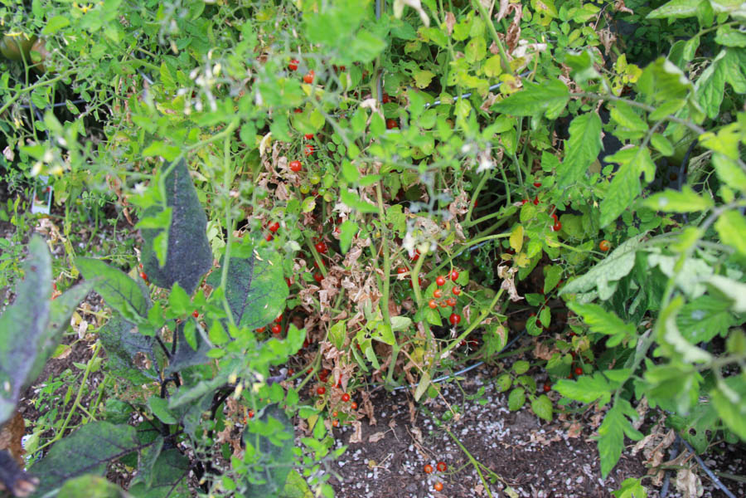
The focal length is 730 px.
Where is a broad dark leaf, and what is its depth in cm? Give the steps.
Pixel: (179, 236)
Edge pixels: (179, 284), (182, 159)
Span in the image = √((182 - 179)² + (284 - 159)²) = 125 px
Actual span ≈ 14.8 cm
Depth = focal length · actual span / span in the image = 730 · 14.8 / 125 = 86.4 cm
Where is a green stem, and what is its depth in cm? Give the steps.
Pixel: (385, 256)
Edge pixels: (379, 182), (389, 324)
Span in the image = √((389 - 379)² + (324 - 182)²) = 142 px
Actual span ≈ 20.3 cm
Depth = focal length · actual span / span in the image = 730 · 20.3 / 142 = 104.4 cm
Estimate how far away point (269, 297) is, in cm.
94.7
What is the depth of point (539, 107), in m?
0.863
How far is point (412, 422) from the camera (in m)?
1.209
